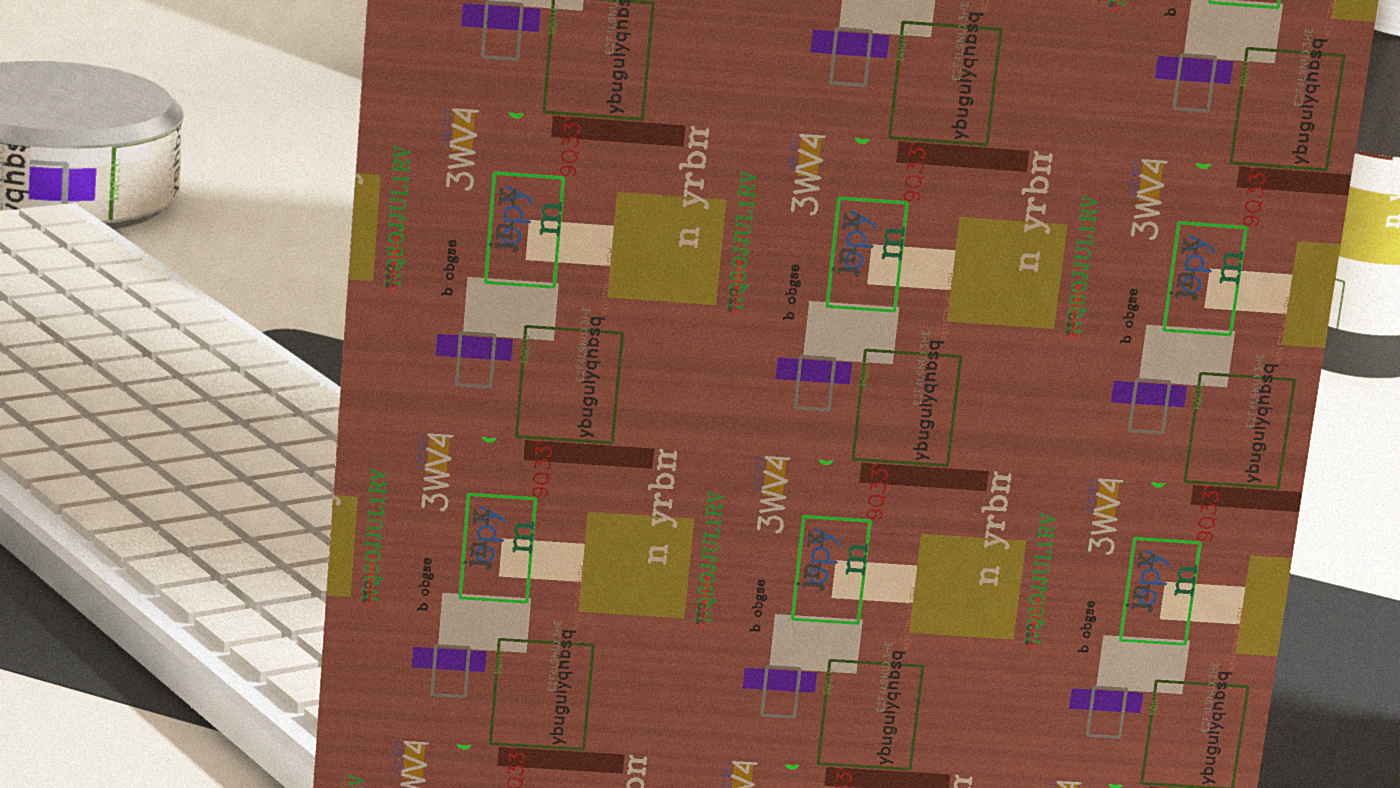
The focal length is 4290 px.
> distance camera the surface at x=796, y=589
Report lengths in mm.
around 864 millimetres
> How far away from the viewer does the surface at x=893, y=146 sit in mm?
around 832 millimetres
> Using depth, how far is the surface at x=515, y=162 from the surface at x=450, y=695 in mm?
around 114 millimetres
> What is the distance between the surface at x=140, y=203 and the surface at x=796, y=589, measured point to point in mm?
around 585 millimetres
